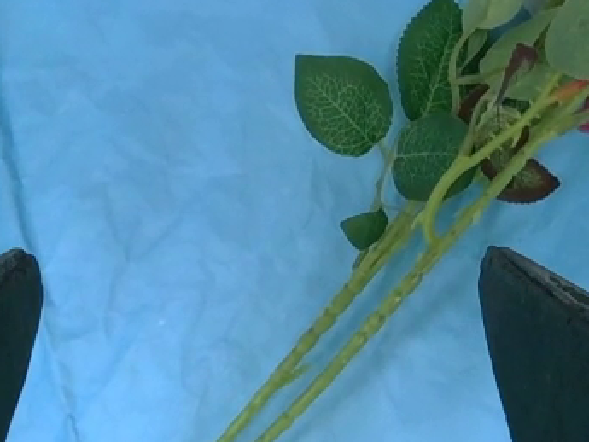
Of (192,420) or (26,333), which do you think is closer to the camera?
(26,333)

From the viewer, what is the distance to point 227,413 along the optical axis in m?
0.287

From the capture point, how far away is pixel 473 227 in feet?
0.902

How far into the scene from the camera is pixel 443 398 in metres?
0.272

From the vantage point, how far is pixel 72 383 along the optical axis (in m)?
0.300

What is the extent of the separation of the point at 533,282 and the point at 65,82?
247 mm

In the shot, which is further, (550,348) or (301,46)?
(301,46)

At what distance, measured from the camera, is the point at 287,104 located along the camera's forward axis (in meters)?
0.295

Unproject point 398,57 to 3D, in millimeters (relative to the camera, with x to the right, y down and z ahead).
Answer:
(37, -59, 261)

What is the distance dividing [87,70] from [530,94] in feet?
0.607

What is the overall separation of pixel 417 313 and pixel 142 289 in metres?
0.109

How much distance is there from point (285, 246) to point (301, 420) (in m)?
0.065

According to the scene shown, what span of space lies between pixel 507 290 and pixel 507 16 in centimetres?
13.9

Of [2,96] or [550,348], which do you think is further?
[2,96]

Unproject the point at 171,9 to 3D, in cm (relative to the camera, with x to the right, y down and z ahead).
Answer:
(-5.3, -9.1, 31.0)

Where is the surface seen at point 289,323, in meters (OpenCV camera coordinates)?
(-0.002, 0.039, 0.286)

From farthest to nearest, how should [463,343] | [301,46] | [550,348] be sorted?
[301,46] > [463,343] > [550,348]

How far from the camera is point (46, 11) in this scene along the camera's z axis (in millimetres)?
321

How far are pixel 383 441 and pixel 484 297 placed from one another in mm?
140

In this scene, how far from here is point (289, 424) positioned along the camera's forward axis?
0.264 metres

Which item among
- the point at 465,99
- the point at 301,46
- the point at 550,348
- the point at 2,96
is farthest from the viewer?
the point at 2,96

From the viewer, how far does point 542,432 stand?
11.9 cm

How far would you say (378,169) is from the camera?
28.5cm
